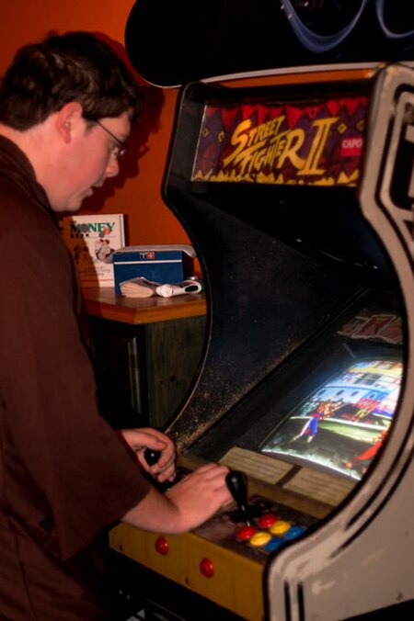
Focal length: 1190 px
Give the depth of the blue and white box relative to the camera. 389 cm
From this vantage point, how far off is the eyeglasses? 272 cm
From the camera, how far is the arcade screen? 281 cm
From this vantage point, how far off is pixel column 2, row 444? 242 cm
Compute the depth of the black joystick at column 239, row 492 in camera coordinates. 259 cm
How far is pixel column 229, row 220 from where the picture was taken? 297 cm
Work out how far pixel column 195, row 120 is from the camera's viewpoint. 283 cm
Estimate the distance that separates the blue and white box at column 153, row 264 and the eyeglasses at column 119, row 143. 119 cm
